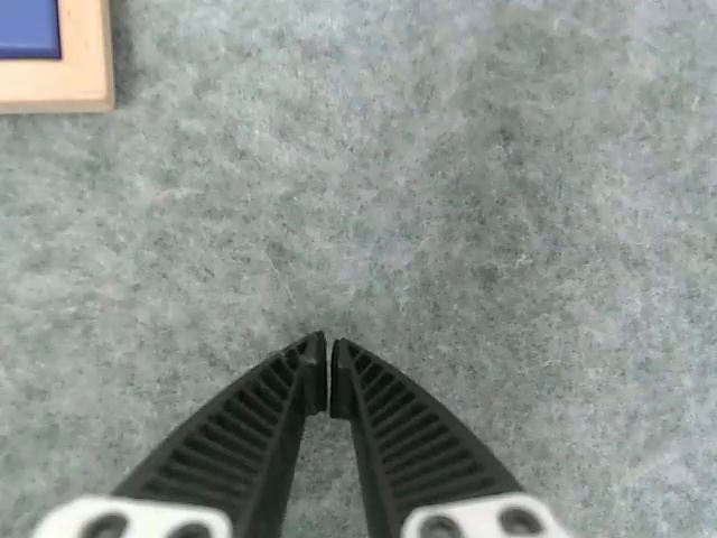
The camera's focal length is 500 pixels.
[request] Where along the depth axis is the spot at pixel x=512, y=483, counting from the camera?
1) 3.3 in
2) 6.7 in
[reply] 1
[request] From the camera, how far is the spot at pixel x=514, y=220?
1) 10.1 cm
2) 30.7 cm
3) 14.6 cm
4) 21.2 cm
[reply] 3
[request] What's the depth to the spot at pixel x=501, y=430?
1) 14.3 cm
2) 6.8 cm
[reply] 1
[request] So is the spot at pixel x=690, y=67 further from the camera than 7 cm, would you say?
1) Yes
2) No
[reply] 1
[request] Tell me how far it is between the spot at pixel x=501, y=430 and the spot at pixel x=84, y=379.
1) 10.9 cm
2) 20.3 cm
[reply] 1
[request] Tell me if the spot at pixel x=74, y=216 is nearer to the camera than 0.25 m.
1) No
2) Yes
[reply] 2
